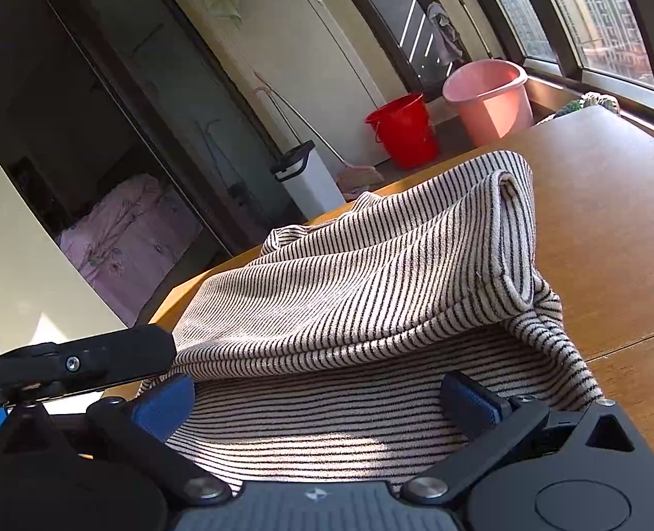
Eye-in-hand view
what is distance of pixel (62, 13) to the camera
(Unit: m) About 1.027 m
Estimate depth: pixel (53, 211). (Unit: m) About 1.421 m
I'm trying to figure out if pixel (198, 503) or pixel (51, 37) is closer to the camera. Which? Pixel (198, 503)
